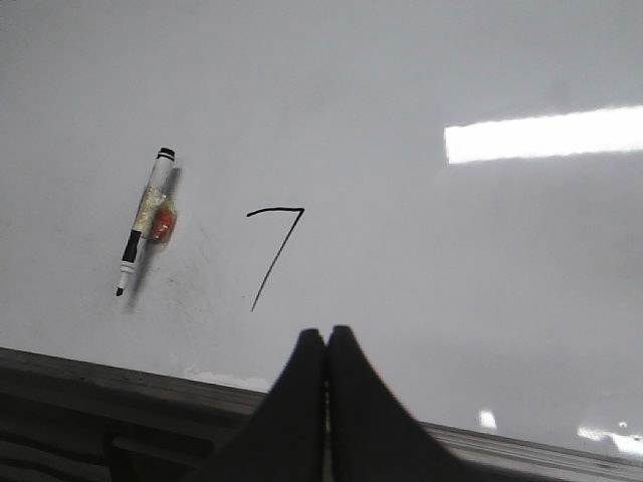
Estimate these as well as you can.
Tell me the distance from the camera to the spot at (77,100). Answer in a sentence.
From the lens, the spot at (77,100) is about 57.7 cm away.
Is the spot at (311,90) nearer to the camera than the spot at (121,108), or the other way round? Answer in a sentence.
Looking at the spot at (121,108) and the spot at (311,90), the camera sits closer to the spot at (311,90).
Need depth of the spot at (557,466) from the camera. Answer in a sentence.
The spot at (557,466) appears at a camera distance of 27.5 cm.
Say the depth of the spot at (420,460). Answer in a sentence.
From the viewpoint of this photo, the spot at (420,460) is 6.4 cm away.
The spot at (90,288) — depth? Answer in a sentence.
From the look of it, the spot at (90,288) is 46.9 cm from the camera.
